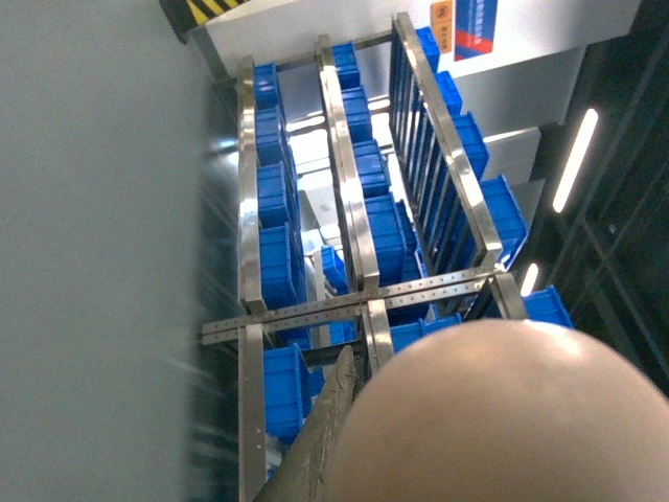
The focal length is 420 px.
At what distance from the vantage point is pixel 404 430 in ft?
0.230

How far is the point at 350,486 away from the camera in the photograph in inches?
2.78

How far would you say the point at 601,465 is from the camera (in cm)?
6.1

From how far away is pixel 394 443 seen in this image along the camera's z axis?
0.070 metres

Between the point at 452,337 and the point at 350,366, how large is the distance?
0.032 metres

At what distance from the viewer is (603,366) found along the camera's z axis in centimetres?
7.1

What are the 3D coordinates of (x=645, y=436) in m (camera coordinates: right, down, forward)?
(0.047, 0.027, 0.064)

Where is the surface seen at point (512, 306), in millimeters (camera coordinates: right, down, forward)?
(672, 177, 1663)

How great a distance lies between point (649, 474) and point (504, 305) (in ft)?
5.700

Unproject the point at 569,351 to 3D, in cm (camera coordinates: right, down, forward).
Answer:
(4.0, 1.6, 7.3)

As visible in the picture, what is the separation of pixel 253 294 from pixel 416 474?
1.888 m

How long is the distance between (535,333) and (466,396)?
1.9 centimetres

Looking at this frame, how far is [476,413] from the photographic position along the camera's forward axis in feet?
0.222

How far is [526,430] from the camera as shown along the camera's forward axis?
6.4 cm

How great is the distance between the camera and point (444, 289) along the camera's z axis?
189.8 cm

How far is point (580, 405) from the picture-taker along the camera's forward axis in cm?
6.6

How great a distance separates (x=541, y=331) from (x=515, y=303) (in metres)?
1.723
